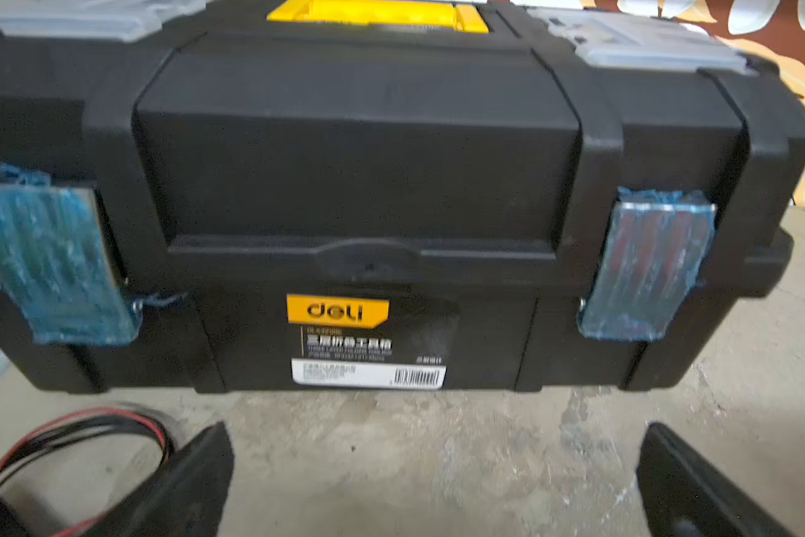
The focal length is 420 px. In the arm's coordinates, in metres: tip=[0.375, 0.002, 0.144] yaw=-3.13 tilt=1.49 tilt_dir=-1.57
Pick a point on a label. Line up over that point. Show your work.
Label: pixel (313, 372)
Going straight down, the gripper lands: below the image
Gap right in the image ~ -0.062 m
Gap up in the image ~ 0.100 m
Image right, in the arm's axes = (cos(yaw), sin(yaw)) = (cos(-3.13), sin(-3.13)) = (-1.000, -0.012)
Image up, in the arm's axes = (-sin(yaw), cos(yaw)) = (0.012, -1.000)
Move = gap right * image right + gap up * image up = -0.062 * (-1.000, -0.012) + 0.100 * (0.012, -1.000) = (0.063, -0.099) m
Target = tip + move = (0.375, 0.002) + (0.063, -0.099) = (0.438, -0.097) m
Length of the move = sqrt(0.063**2 + (-0.099)**2) = 0.117 m
Lined up already (within 0.02 m)? 0.117 >= 0.02, so no
